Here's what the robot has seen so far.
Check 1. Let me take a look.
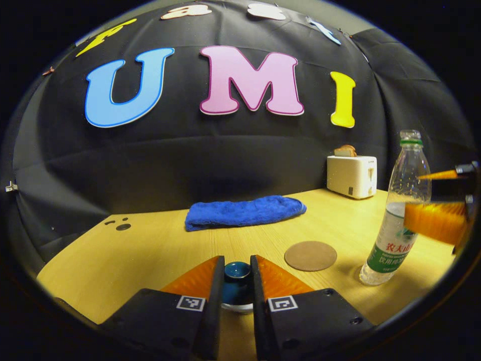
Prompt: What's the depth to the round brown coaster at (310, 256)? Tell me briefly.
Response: Close to 22.8 cm.

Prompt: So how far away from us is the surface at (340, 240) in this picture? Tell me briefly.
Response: I'd estimate 25.6 cm.

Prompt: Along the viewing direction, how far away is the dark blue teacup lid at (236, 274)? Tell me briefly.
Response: The depth is 10.9 cm.

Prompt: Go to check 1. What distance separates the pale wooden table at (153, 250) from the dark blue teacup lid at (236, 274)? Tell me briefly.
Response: 26.7 cm

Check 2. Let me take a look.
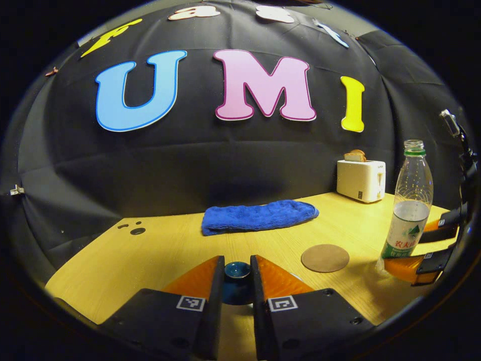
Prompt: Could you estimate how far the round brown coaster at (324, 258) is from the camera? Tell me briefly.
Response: Approximately 23.5 cm.

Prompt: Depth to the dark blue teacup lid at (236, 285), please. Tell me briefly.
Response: About 9.8 cm.

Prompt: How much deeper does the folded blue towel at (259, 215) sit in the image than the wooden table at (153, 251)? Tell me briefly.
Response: The folded blue towel at (259, 215) is farther by 17.0 cm.

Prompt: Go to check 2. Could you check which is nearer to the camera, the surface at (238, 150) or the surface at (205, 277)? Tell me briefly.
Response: Should be the surface at (205, 277).

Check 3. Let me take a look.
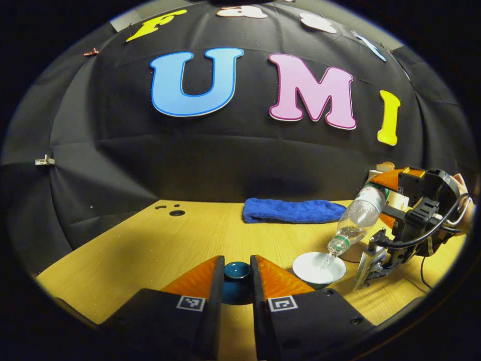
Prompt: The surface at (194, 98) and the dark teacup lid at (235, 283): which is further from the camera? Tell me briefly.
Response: The more distant is the surface at (194, 98).

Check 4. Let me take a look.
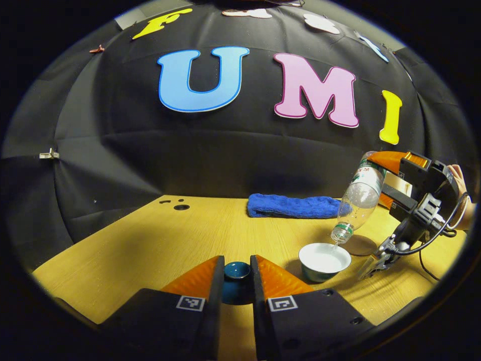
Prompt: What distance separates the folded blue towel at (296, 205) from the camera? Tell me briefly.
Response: About 52.0 cm.

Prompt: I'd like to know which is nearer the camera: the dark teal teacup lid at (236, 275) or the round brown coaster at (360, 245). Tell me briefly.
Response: The dark teal teacup lid, it seems.

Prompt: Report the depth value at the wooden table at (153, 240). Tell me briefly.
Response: The wooden table at (153, 240) sits about 28.2 cm away.

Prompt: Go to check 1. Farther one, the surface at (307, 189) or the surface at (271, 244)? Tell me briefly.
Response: Farther: the surface at (307, 189)

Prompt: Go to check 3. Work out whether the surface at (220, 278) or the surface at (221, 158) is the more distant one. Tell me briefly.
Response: the surface at (221, 158)

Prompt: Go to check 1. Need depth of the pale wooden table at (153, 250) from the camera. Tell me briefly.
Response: Looks like 28.3 cm.

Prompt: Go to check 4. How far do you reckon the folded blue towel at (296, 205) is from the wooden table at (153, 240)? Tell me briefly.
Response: My estimate is 44.1 cm.

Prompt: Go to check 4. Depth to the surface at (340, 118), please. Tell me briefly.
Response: Looks like 45.3 cm.

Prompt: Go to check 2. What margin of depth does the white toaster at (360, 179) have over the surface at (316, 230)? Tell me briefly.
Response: Estimated 10.4 cm.

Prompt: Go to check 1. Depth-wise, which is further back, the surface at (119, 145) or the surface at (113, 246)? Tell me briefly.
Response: The surface at (119, 145), by depth.

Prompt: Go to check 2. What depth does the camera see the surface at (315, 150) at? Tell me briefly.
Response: I'd say 53.4 cm.

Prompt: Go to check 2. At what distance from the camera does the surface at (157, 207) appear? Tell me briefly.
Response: Roughly 51.6 cm.

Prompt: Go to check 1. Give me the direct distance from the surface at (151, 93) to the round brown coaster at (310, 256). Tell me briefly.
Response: Roughly 56.8 cm in a straight line.

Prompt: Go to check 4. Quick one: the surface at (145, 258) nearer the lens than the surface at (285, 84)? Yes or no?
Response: yes

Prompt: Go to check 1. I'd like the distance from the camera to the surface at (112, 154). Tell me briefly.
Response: Maybe 38.1 cm.

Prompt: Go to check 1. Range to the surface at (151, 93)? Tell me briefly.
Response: It's about 33.8 cm away.

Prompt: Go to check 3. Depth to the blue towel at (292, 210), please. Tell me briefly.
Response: Roughly 50.6 cm from the viewpoint.

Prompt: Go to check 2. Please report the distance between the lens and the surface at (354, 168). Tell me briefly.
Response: Estimated at 48.5 cm.

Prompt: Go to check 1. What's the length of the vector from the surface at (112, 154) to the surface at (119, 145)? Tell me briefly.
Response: They're about 4.5 cm apart.

